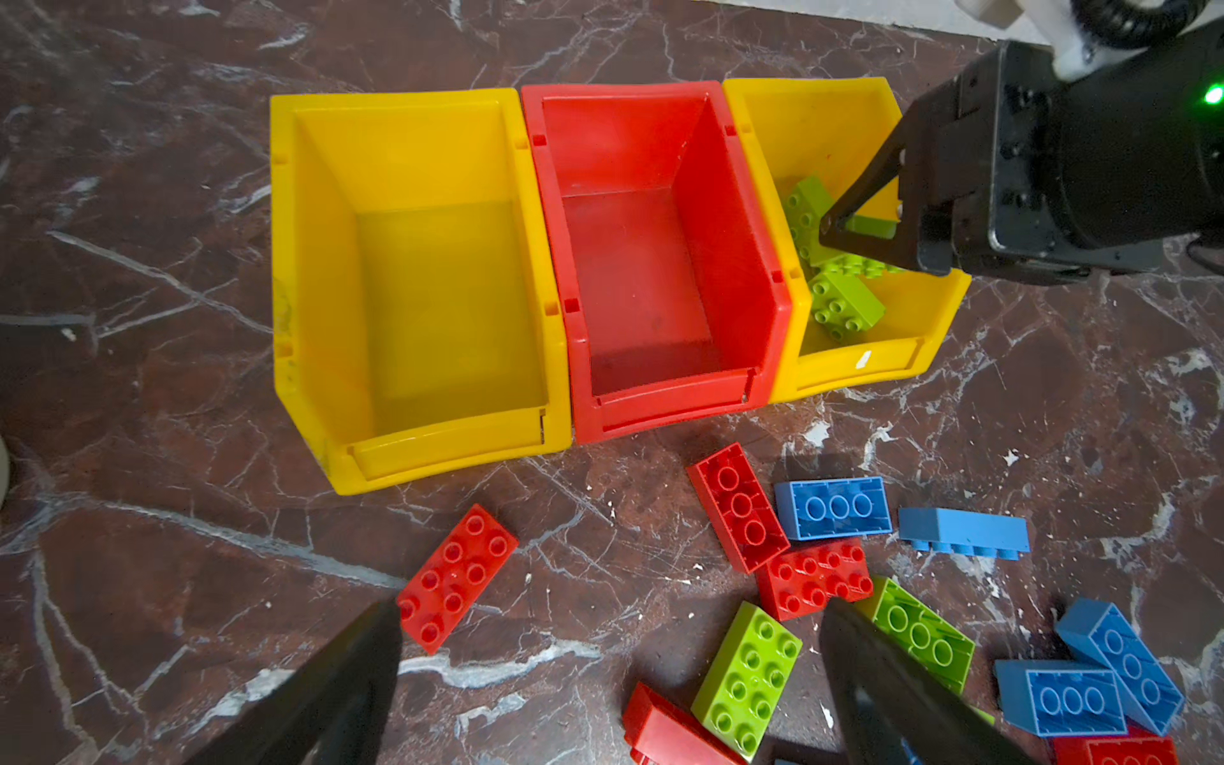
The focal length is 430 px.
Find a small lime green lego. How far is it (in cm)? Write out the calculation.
Location: (848, 309)
Edges: (814, 277), (867, 330)
Apparent size = √((867 - 814)² + (330 - 277)²) = 75 px
Actual size ≈ 4.8 cm
Depth = focal length × actual size / apparent size = 430 × 4.8 / 75 = 27.5 cm
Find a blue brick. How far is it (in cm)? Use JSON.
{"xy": [1094, 628], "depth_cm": 26.9}
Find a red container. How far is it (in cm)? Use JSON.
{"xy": [665, 261], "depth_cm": 30.9}
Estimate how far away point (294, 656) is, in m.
0.219
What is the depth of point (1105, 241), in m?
0.150
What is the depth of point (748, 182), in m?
0.242
